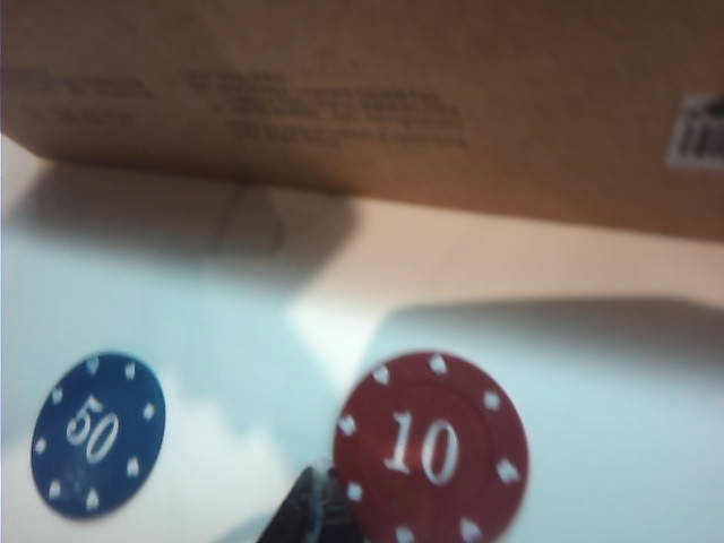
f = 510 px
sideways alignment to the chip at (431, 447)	0.02 m to the right.
